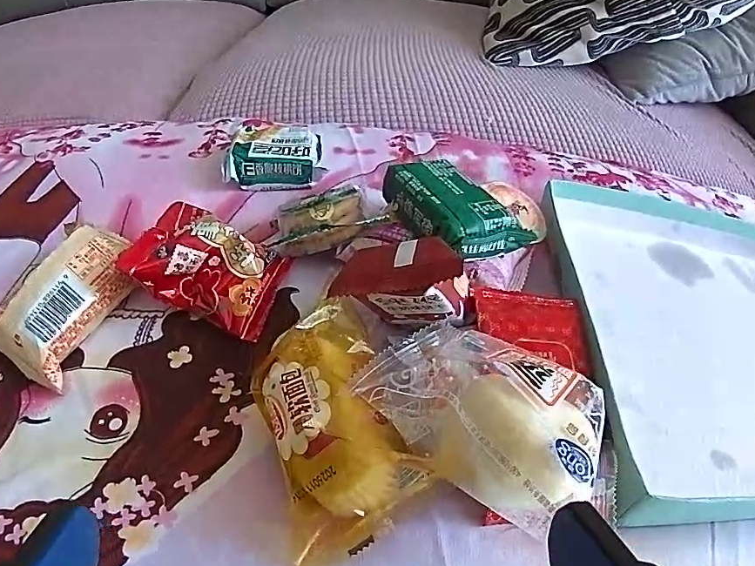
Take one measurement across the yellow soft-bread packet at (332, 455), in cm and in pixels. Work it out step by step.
Physical span: about 8.7 cm
Opposite edges: (279, 338), (371, 541)
Span in the image = sqrt((371 - 279)^2 + (541 - 338)^2) = 223 px
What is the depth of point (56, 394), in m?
0.251
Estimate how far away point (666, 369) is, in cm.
25.6
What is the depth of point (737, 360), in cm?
26.0
